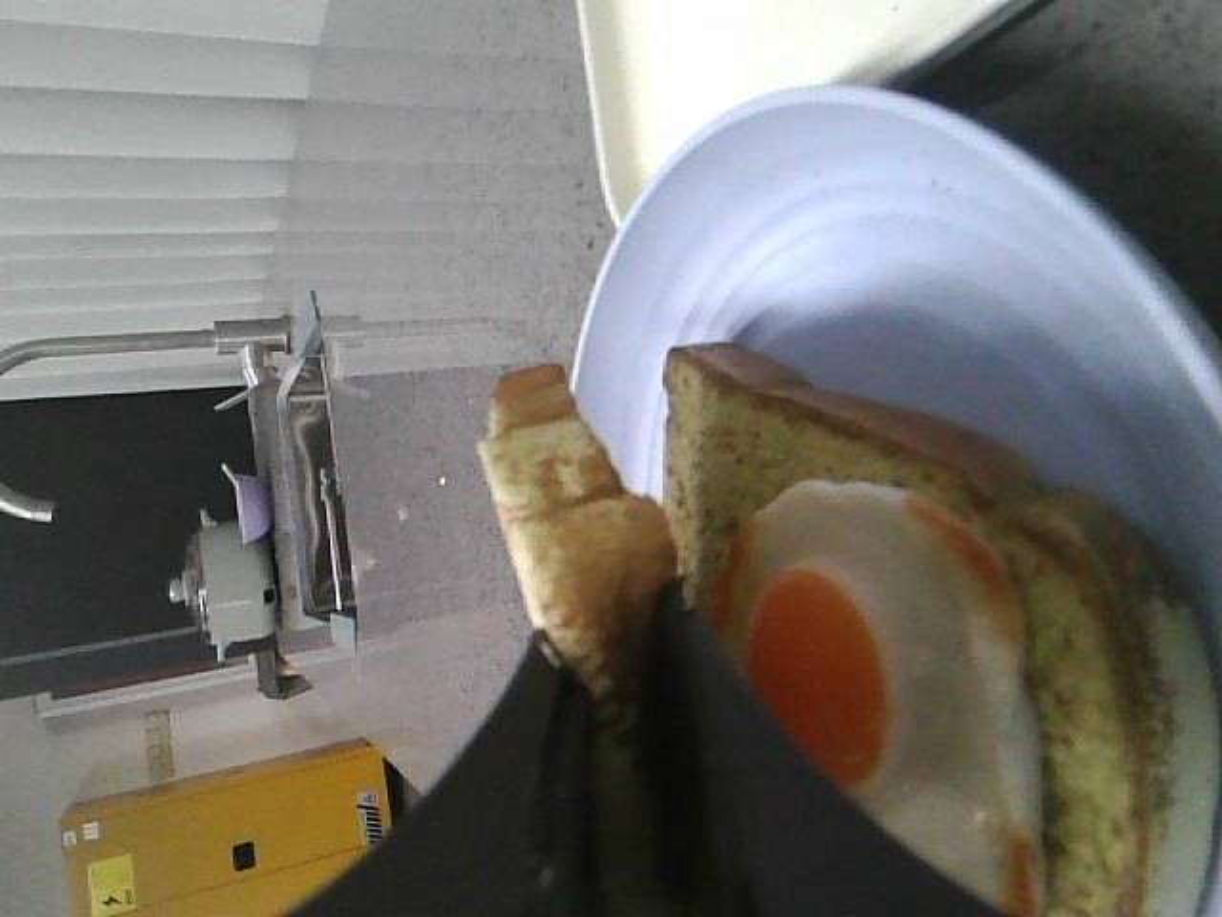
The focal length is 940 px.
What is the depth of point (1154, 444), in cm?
14.7
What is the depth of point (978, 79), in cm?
17.2
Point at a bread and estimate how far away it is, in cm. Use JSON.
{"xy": [592, 553], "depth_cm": 11.1}
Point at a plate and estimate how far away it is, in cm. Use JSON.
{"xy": [854, 234], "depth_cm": 19.3}
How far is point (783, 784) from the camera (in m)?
0.08
